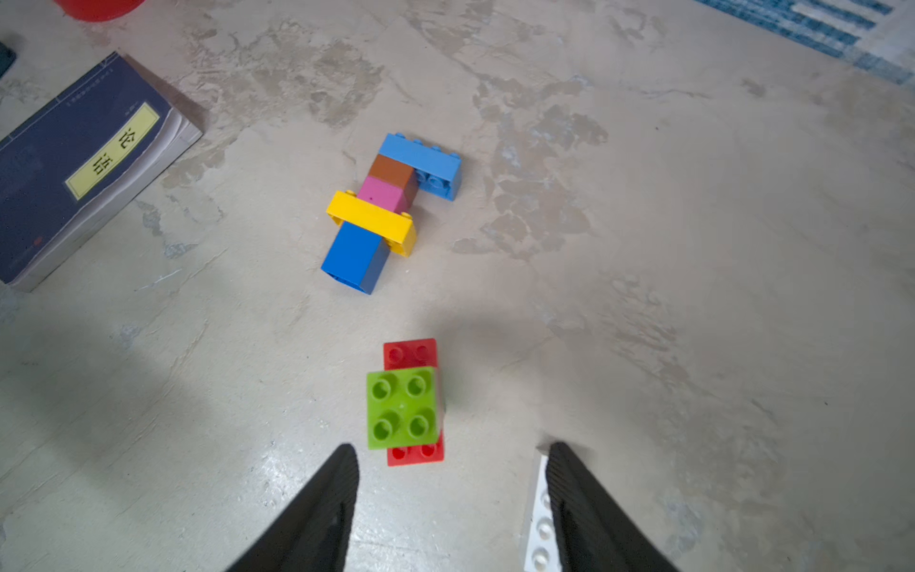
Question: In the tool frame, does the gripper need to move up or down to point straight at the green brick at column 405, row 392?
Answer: Down.

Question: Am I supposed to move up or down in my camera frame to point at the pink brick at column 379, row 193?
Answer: Up.

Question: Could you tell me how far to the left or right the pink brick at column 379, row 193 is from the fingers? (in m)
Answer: Left by 0.058 m.

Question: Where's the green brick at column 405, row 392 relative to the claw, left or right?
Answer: Left.

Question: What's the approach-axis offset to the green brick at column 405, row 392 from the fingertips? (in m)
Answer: 0.053 m.

